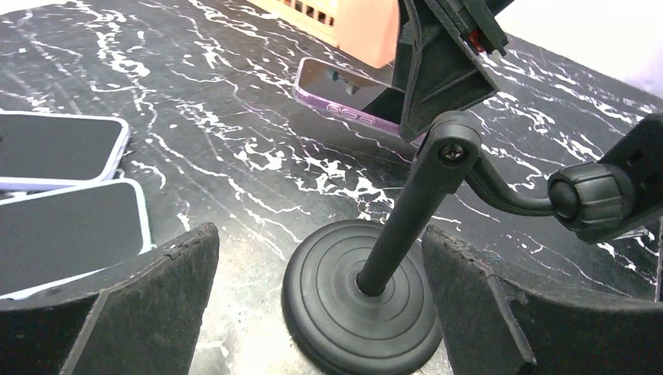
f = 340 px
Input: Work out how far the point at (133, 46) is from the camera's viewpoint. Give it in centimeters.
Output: 38.9 centimeters
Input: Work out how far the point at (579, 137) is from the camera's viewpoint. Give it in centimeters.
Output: 41.0 centimeters
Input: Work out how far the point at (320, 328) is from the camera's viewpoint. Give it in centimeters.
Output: 20.6 centimeters
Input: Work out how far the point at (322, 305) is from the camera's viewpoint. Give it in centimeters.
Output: 21.5 centimeters
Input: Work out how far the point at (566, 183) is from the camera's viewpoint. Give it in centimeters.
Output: 12.5 centimeters
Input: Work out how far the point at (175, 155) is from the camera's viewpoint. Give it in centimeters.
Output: 29.1 centimeters
